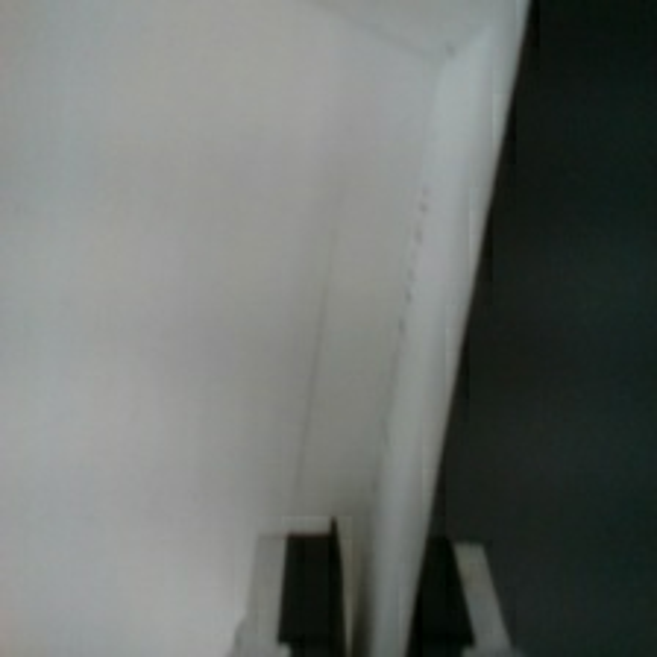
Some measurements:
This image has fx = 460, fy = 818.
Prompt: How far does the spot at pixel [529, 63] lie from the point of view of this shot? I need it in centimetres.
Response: 17.4 cm

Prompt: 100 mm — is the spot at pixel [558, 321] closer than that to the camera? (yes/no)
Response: no

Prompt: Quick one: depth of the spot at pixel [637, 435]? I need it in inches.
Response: 7.4 in

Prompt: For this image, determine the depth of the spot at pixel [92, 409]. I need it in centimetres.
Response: 12.9 cm

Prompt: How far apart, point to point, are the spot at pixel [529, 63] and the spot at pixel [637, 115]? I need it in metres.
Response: 0.043 m

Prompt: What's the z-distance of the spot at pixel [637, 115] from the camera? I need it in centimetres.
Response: 17.6 cm

